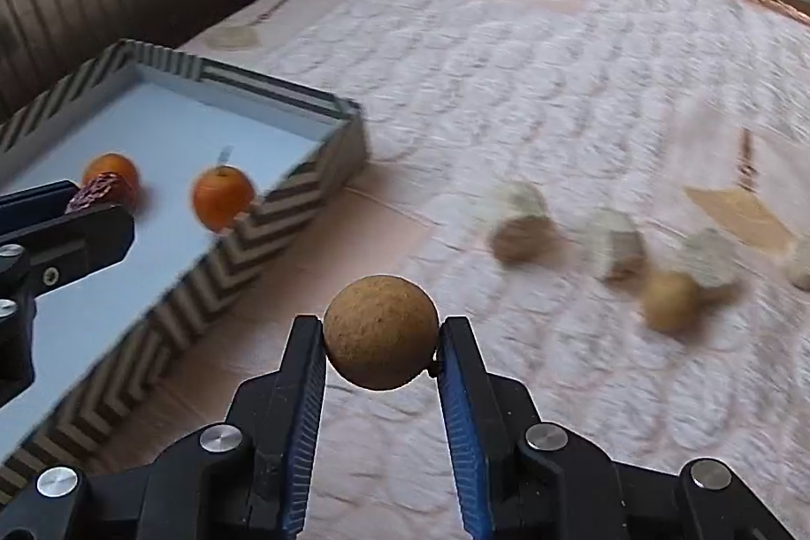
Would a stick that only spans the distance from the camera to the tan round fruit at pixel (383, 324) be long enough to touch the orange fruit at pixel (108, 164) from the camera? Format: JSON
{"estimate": "no"}

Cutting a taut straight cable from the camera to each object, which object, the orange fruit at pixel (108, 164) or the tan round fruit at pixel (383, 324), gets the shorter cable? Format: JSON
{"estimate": "the tan round fruit"}

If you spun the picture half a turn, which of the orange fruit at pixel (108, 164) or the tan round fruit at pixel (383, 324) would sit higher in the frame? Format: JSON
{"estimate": "the tan round fruit"}

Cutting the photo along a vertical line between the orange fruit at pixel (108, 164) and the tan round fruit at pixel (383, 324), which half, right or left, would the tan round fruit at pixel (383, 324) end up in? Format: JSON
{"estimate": "right"}

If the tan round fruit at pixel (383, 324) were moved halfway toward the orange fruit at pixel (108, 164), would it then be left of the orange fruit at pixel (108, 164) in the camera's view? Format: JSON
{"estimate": "no"}

